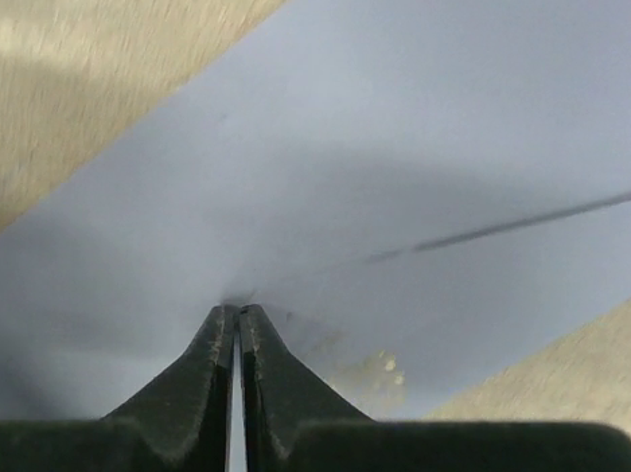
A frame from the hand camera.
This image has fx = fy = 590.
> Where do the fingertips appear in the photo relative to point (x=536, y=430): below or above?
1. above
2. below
1.
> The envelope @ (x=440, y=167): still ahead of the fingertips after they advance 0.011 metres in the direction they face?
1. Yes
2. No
1.
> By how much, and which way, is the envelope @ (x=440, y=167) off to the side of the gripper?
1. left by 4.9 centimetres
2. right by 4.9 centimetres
2.
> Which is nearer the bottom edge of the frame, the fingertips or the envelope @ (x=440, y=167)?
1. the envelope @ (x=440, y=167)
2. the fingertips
2.
